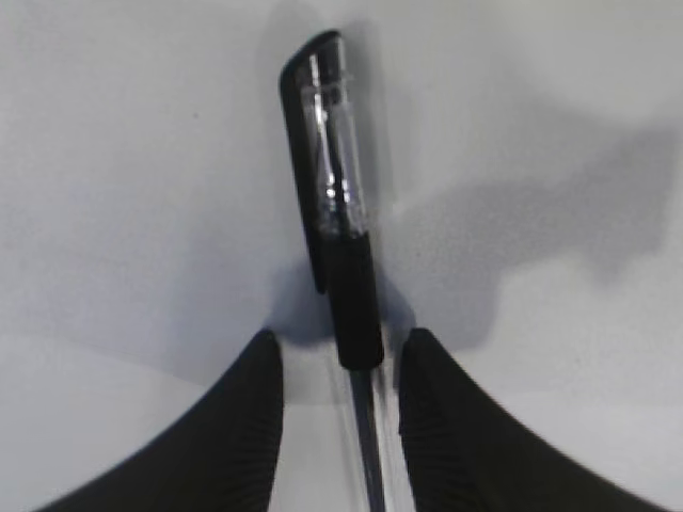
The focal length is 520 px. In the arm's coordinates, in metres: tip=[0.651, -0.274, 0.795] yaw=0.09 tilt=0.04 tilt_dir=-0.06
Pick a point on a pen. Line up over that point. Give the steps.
Pen: pixel (344, 246)
Spot straight below the gripper: (338, 345)
Error right in the image ~ 0.001 m
Error up in the image ~ 0.028 m
Image right, in the arm's axes = (cos(yaw), sin(yaw)) = (cos(0.09), sin(0.09)) = (0.996, 0.090)
Image up, in the arm's axes = (-sin(yaw), cos(yaw)) = (-0.090, 0.996)
Move = error right * image right + error up * image up = 0.001 * (0.996, 0.090) + 0.028 * (-0.090, 0.996) = (-0.002, 0.028) m
Goal = tip + move = (0.651, -0.274) + (-0.002, 0.028) = (0.649, -0.246) m
Length of the move = sqrt((-0.002)**2 + 0.028**2) = 0.028 m
Already lined up (within 0.02 m)? 0.028 >= 0.02, so no
